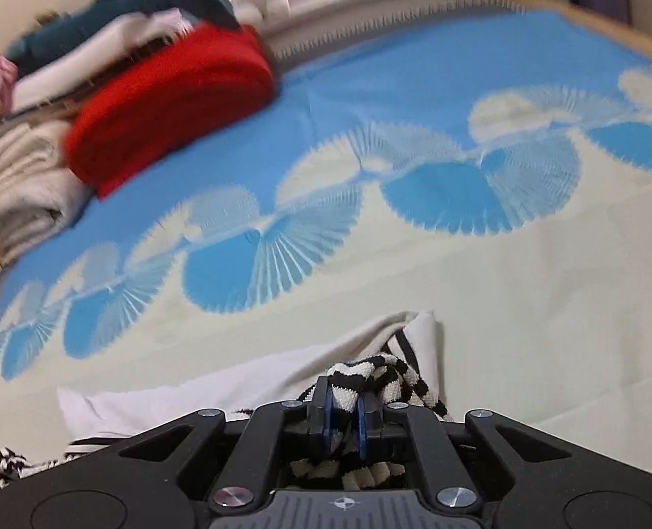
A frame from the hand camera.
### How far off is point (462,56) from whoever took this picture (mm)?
about 698 millimetres

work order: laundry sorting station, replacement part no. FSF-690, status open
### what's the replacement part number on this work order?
the replacement part number is FSF-690.

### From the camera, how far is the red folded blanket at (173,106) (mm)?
about 790 millimetres

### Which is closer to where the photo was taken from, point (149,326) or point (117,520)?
point (117,520)

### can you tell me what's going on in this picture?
a black gripper is holding a bunched-up black and white striped cloth over a blue and cream patterned sheet, with a pile of folded fabrics in the top left.

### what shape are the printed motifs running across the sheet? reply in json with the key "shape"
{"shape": "fan"}

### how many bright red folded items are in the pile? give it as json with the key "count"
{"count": 1}

